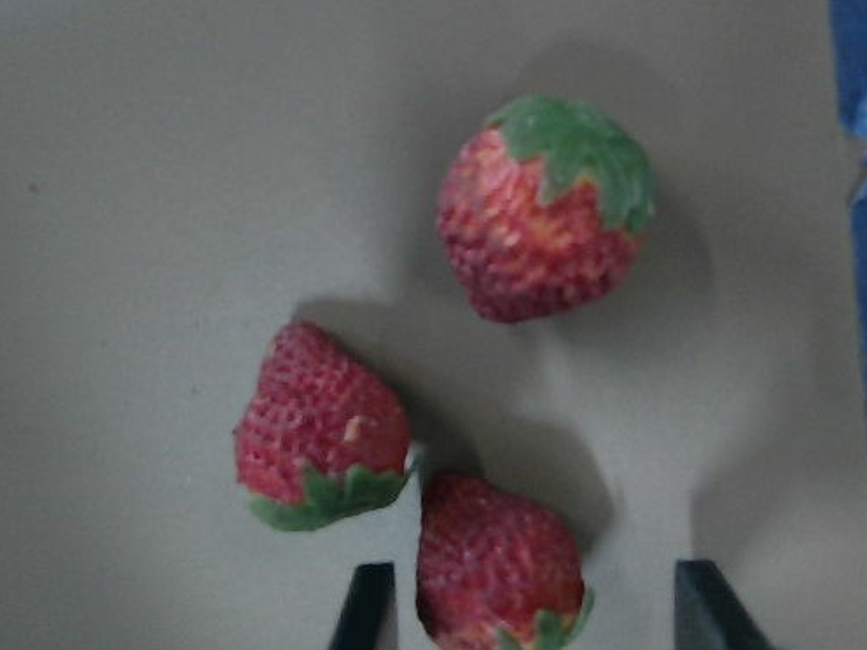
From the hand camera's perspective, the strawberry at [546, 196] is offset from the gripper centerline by 79 mm up.
